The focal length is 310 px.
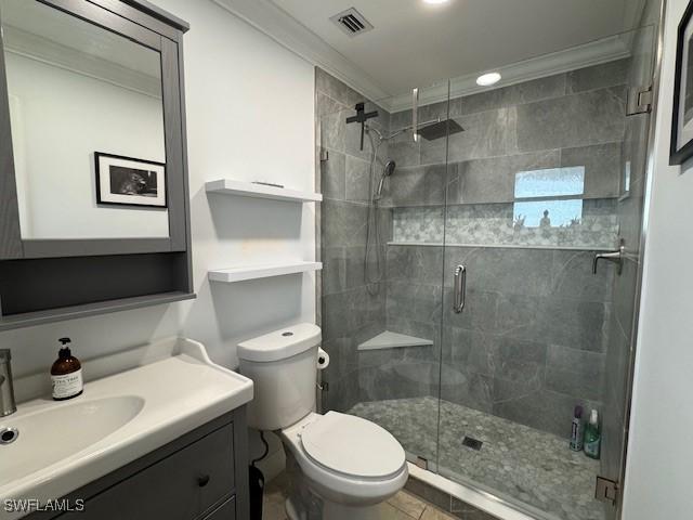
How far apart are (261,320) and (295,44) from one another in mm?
1581

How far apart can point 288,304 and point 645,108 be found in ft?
5.93

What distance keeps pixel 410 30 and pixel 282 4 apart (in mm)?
722

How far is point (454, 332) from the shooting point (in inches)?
95.0

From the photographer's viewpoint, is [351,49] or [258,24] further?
[351,49]

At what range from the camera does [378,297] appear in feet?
8.68

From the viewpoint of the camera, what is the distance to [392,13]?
1.60 meters

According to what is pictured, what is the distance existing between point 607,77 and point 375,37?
1.42 meters

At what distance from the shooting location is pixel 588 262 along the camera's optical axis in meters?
1.93

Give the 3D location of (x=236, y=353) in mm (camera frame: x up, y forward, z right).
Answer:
(-471, 1533, -552)

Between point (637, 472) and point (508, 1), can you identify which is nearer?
point (637, 472)

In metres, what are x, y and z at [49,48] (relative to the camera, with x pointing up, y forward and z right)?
(0.65, 0.93, -0.91)

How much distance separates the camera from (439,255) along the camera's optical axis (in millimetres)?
2523

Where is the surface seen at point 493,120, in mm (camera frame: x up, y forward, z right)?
(1012, 2221, 1068)

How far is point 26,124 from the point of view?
88cm

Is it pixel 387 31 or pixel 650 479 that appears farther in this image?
pixel 387 31

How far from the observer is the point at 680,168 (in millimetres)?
788

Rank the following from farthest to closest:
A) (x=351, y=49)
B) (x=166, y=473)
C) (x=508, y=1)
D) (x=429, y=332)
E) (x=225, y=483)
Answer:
(x=429, y=332), (x=351, y=49), (x=508, y=1), (x=225, y=483), (x=166, y=473)

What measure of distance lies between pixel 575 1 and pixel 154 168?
2130 millimetres

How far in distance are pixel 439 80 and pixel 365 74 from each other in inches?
23.4

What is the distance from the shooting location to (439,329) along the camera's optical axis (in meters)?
2.47

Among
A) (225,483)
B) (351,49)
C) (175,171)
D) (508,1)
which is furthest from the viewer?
(351,49)

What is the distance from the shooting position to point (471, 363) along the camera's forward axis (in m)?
2.36
